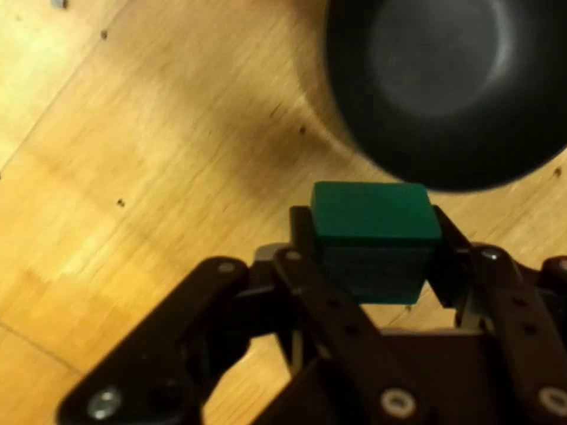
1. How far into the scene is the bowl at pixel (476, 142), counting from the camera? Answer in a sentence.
Measured from the camera, the bowl at pixel (476, 142) is 0.336 meters away.
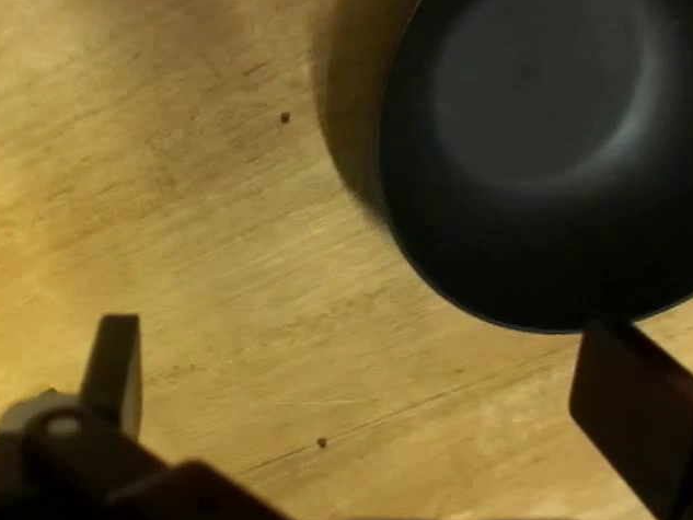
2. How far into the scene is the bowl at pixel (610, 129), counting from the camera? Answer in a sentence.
Measured from the camera, the bowl at pixel (610, 129) is 0.414 meters away.
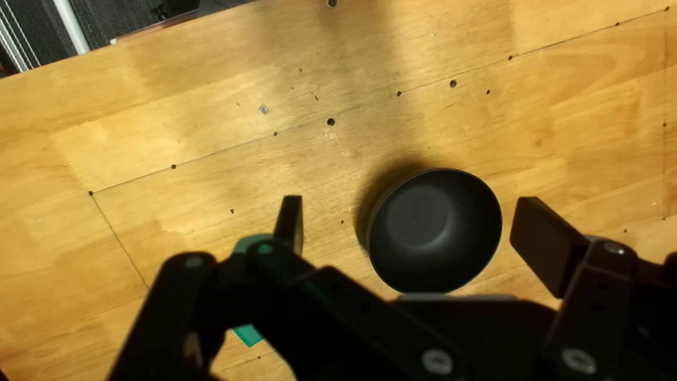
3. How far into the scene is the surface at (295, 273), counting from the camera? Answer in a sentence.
Measured from the camera, the surface at (295, 273) is 0.098 meters away.
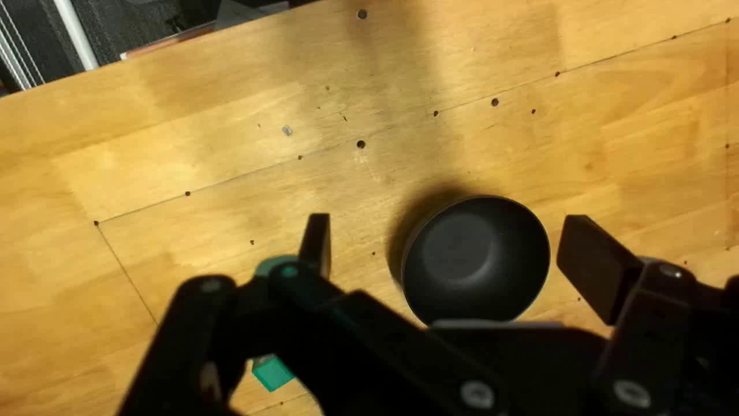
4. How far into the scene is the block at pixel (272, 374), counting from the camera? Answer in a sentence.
Measured from the camera, the block at pixel (272, 374) is 0.547 meters away.
